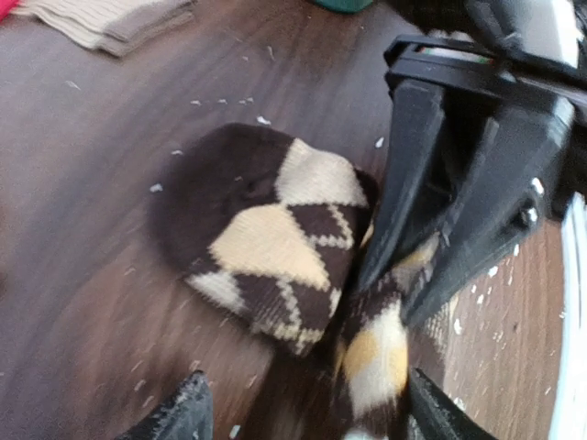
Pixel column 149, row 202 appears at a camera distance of 126 mm.
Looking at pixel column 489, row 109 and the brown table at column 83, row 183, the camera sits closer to pixel column 489, row 109.
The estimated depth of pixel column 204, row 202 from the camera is 124 mm.
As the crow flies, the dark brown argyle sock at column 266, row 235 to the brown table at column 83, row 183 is 95 mm.
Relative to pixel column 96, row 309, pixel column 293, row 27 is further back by 97 mm.
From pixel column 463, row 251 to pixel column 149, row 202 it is 125 mm.
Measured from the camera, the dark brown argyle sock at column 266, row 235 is 107 mm away.
